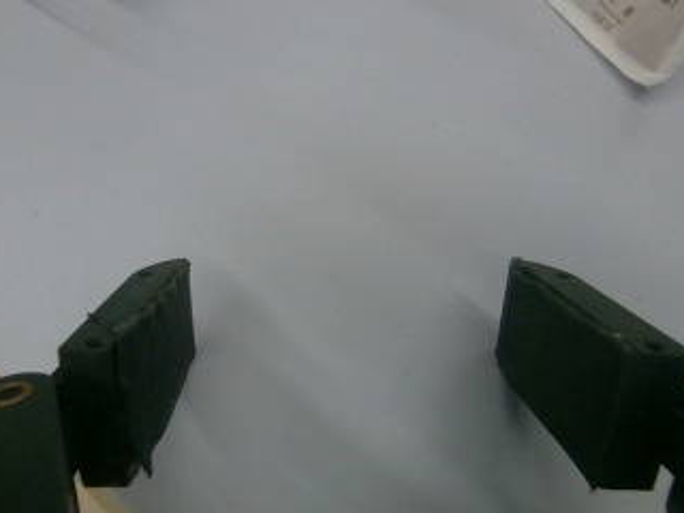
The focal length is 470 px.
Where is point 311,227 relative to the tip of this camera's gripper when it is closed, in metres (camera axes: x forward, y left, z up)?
(0.009, 0.007, 0.014)

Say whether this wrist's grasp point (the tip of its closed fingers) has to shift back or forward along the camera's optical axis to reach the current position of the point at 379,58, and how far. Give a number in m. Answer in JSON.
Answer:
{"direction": "forward", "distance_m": 0.039}

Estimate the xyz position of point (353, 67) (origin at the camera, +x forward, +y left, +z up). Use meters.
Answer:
(0.149, -0.003, 0.061)

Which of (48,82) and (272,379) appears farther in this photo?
(48,82)

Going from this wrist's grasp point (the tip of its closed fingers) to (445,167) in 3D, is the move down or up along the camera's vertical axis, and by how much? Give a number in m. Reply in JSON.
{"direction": "up", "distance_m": 0.031}

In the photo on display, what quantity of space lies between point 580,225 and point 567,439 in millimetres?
69

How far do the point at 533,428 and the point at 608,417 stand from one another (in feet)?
0.130

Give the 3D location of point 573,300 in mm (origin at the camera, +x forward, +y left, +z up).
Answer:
(76, -36, -7)

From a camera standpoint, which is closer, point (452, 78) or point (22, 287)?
point (22, 287)

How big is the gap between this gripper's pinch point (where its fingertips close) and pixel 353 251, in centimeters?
1.1

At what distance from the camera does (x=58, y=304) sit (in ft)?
0.357

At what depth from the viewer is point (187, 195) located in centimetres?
12.4

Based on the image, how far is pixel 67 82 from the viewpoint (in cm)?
14.0

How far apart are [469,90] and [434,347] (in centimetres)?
8.3

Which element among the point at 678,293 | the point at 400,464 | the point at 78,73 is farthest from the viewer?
the point at 78,73

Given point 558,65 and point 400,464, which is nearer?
point 400,464

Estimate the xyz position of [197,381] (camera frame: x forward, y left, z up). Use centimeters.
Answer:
(10.3, 3.3, -2.8)

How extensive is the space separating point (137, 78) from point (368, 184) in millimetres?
82

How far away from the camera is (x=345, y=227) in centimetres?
12.2

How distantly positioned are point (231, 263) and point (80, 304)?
0.127ft

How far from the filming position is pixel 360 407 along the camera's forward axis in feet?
0.336

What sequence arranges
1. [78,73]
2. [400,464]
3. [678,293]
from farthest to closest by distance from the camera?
[78,73]
[678,293]
[400,464]

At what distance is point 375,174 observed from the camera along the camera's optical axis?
130 millimetres

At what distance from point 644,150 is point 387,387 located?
10.3 centimetres

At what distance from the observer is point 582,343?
2.85 inches

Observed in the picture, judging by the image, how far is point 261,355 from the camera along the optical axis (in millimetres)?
106

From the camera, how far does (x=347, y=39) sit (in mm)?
155
